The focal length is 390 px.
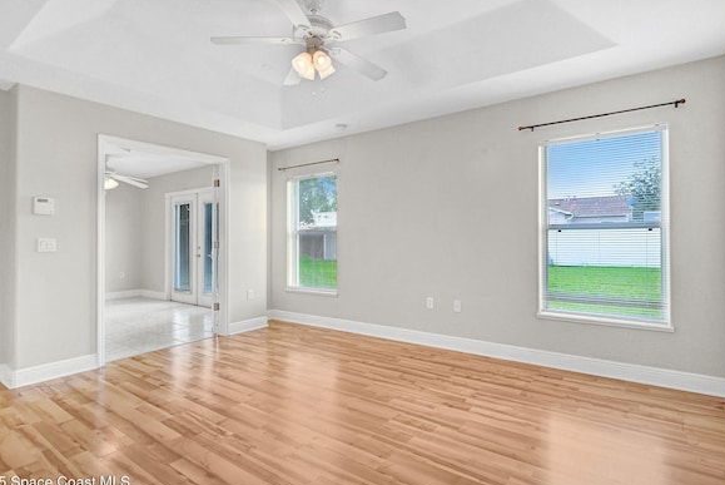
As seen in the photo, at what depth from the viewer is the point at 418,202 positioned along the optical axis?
471 centimetres

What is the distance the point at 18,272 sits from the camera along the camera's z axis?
133 inches

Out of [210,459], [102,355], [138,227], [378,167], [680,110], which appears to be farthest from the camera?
[138,227]

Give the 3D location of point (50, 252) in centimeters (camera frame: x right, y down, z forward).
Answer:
(-284, 9, 357)

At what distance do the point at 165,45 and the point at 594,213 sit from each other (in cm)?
424

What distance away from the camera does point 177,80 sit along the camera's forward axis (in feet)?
12.6

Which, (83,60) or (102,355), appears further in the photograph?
(102,355)

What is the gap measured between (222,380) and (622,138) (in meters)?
4.17

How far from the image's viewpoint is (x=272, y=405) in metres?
2.97

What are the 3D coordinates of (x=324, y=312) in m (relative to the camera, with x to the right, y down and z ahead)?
(-0.53, 1.00, 5.59)

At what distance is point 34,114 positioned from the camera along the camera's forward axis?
3.48 m

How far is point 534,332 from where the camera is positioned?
3.92 meters

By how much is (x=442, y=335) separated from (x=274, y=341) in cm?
203

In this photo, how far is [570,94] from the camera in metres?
3.73

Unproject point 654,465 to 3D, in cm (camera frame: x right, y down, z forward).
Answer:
(161, 123, 218)

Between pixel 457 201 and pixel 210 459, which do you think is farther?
pixel 457 201

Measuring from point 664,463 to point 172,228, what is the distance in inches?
330

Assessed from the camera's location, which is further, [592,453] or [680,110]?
[680,110]

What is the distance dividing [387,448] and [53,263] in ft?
11.1

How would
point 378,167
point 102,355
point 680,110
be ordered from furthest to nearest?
1. point 378,167
2. point 102,355
3. point 680,110

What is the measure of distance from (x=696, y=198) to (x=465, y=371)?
7.85 ft

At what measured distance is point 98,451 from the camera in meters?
2.30

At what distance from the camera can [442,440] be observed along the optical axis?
8.04 feet
